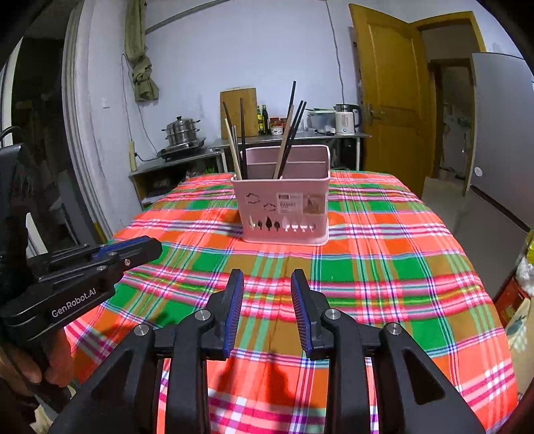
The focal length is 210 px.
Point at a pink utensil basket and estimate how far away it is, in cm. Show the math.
Pixel: (286, 210)
Edge pixels: (235, 195), (327, 195)
Span in the image = 327 - 235 = 92 px
True span ≈ 13.8 cm
Depth = focal length × true span / span in the image = 210 × 13.8 / 92 = 31.5 cm
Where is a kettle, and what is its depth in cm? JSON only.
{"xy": [345, 116], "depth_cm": 124.4}
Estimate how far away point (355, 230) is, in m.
0.334
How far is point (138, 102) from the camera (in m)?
1.370
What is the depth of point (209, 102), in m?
1.521
